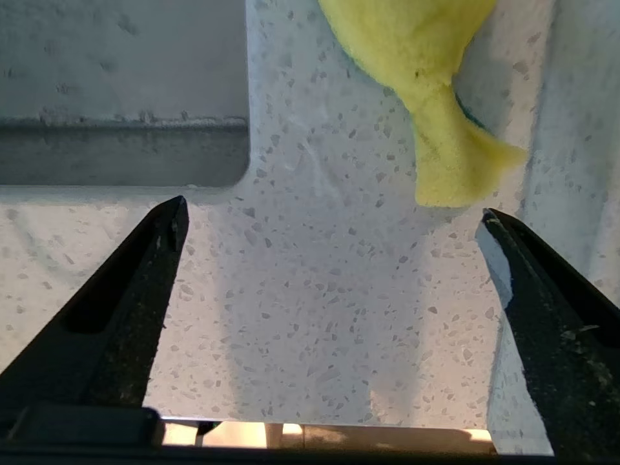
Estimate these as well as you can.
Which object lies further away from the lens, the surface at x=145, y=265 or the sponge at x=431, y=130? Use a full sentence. In terms of distance to the camera, between the surface at x=145, y=265 and the sponge at x=431, y=130 the larger belongs to the sponge at x=431, y=130.
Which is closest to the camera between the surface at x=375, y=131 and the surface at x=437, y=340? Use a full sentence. Of the two, the surface at x=375, y=131 and the surface at x=437, y=340, the one nearest the camera is the surface at x=375, y=131.
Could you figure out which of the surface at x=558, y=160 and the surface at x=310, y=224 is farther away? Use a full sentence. For the surface at x=558, y=160 versus the surface at x=310, y=224, the deeper object is the surface at x=310, y=224.
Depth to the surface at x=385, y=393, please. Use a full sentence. The depth of the surface at x=385, y=393 is 18.0cm.
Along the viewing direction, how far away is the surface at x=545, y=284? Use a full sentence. The distance between the lens and the surface at x=545, y=284 is 9.1cm.
